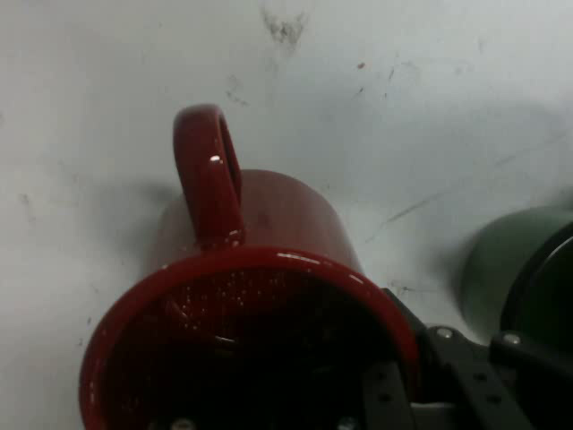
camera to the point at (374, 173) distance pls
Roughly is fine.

26 cm.

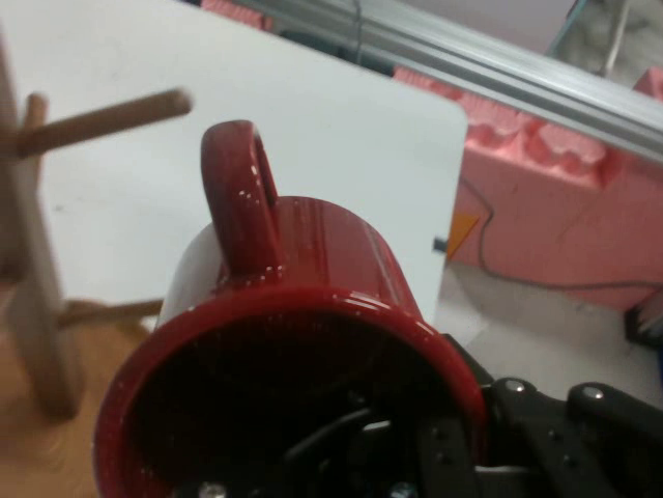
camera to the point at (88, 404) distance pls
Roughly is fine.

43 cm.

